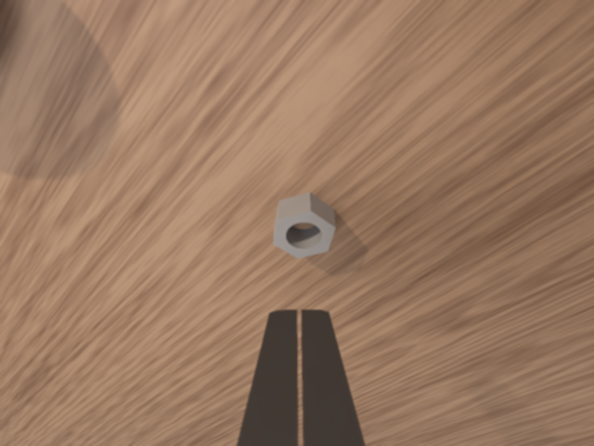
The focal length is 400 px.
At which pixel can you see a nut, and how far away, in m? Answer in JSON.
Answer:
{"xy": [304, 237], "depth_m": 0.188}

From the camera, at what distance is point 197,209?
0.606 ft

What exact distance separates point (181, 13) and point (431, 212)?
132 millimetres

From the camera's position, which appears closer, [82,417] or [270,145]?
[270,145]

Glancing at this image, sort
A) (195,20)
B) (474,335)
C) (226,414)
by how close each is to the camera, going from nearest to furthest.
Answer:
(195,20), (474,335), (226,414)

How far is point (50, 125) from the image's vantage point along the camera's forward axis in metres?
0.157

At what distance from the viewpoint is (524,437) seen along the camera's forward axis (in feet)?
1.180

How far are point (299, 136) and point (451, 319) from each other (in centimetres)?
15.5

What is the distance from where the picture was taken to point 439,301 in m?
0.230

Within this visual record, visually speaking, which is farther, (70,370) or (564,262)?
(70,370)

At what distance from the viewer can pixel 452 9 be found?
0.425ft

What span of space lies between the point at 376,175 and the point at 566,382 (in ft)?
0.809

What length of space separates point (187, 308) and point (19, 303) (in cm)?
9.7

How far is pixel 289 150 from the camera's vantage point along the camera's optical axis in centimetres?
16.4

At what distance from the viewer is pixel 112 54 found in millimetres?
139

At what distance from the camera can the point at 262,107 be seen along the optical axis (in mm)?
152

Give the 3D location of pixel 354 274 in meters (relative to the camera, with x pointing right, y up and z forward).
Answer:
(0.031, -0.028, 0.215)

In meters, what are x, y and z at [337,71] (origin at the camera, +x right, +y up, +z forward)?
(0.015, 0.055, 0.143)
